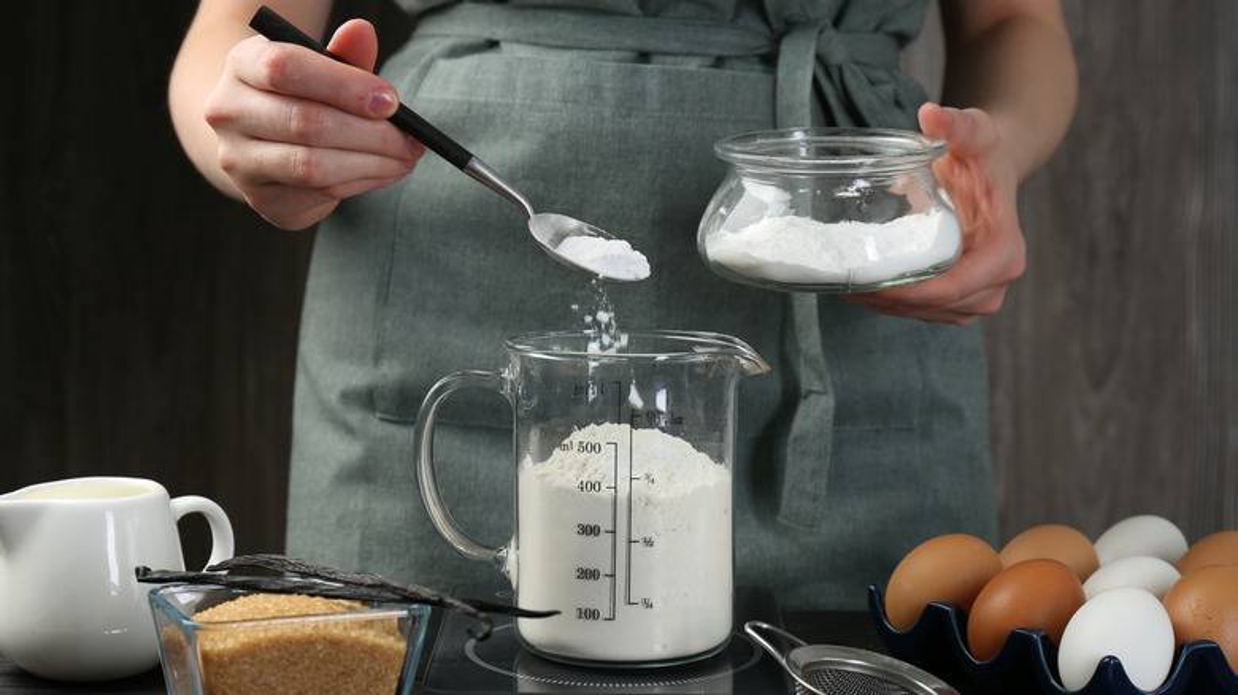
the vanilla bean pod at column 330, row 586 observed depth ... 71 centimetres
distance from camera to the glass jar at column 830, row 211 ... 79 centimetres
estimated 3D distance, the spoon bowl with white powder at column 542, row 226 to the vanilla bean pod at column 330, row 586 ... 21 centimetres
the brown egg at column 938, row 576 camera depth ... 79 centimetres
